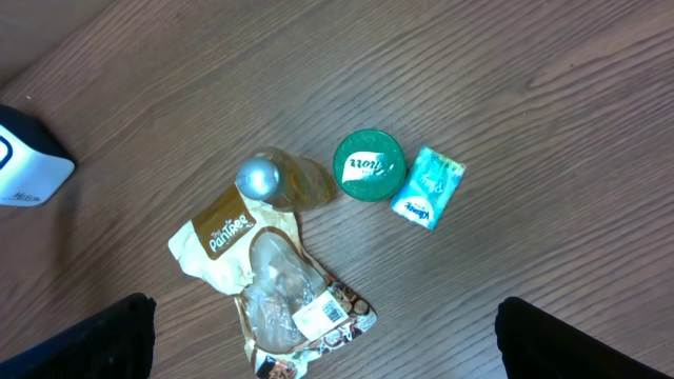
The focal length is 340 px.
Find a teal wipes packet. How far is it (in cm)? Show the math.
Position in the image: (432, 182)
Edge pixels: (410, 220), (444, 157)
Span in the image = sqrt((444 - 410)^2 + (220 - 157)^2) = 72 px
Physical span: about 7.3 cm
Distance from the camera = focal length * physical span / span in the image = 340 * 7.3 / 72 = 34.5 cm
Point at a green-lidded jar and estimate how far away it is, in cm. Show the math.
Position in the image: (369, 164)
Edge pixels: (333, 165), (405, 165)
Span in the image = 405 - 333 = 72 px
Physical span: about 6.4 cm
Distance from the camera = focal length * physical span / span in the image = 340 * 6.4 / 72 = 30.2 cm
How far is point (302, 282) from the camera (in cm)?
36.9
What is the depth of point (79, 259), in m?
0.457
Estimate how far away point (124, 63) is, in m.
0.448
